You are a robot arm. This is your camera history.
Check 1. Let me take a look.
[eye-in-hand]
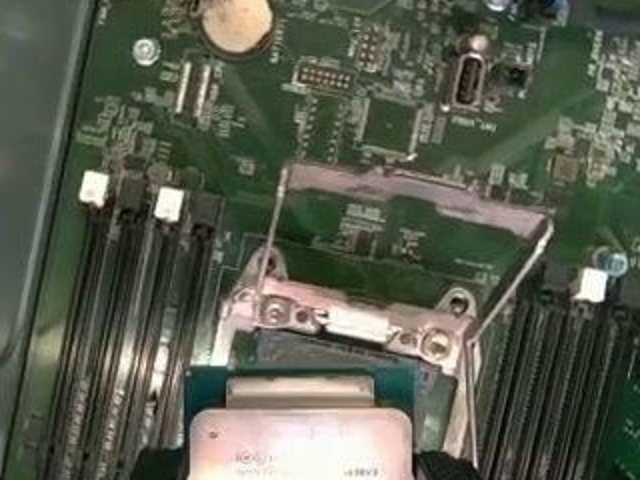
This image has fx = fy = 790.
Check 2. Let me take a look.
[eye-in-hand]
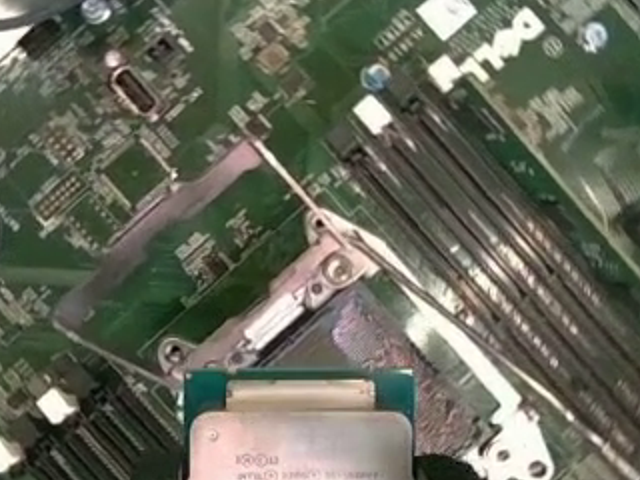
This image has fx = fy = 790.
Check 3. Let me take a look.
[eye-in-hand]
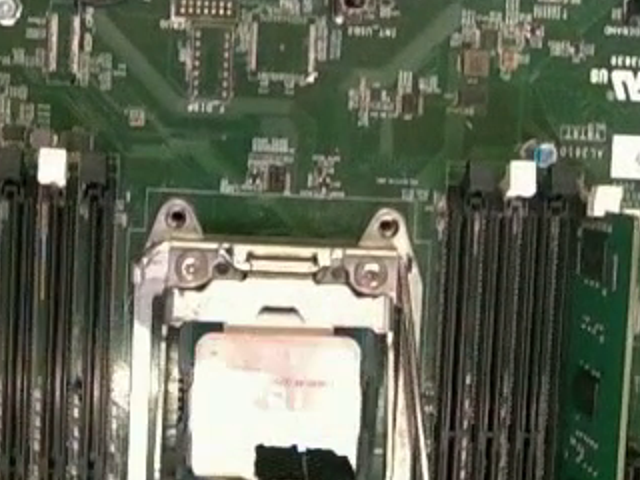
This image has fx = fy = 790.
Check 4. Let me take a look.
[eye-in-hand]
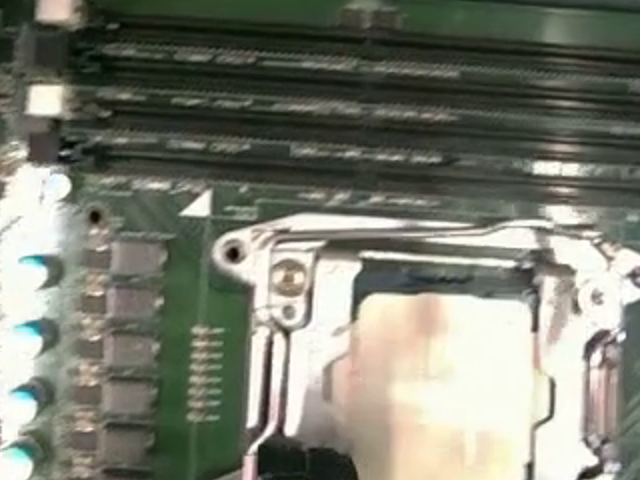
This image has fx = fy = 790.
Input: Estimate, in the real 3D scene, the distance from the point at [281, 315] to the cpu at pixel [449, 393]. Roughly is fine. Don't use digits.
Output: four centimetres
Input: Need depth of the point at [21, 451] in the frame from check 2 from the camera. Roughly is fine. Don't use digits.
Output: twenty-two centimetres
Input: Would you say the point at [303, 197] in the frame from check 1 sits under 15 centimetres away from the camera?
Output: nope
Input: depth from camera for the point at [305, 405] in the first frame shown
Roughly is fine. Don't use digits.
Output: fifteen centimetres
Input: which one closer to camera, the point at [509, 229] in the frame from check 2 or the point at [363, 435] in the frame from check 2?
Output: the point at [363, 435] in the frame from check 2
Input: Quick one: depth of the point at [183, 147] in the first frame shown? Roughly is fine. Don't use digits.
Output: twenty-three centimetres
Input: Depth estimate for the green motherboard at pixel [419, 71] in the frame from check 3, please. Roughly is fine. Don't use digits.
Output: twenty-one centimetres
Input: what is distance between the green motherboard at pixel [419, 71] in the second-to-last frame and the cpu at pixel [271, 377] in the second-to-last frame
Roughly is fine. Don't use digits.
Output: nine centimetres
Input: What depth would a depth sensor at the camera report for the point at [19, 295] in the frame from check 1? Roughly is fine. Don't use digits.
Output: twenty-two centimetres
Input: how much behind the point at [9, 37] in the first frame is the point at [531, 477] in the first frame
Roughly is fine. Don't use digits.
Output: seven centimetres
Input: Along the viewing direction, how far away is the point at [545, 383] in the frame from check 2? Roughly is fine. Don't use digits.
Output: twenty-four centimetres
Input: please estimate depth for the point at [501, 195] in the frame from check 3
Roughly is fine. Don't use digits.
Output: twenty-one centimetres
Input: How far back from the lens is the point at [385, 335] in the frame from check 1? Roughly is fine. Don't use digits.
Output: twenty-three centimetres
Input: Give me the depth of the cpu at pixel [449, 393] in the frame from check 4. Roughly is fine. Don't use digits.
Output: eighteen centimetres
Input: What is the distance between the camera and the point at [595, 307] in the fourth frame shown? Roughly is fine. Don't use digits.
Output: nineteen centimetres
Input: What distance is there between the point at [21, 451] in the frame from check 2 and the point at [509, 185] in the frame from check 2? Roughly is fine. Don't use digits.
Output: sixteen centimetres
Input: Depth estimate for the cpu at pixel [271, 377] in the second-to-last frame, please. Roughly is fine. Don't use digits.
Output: twenty-one centimetres
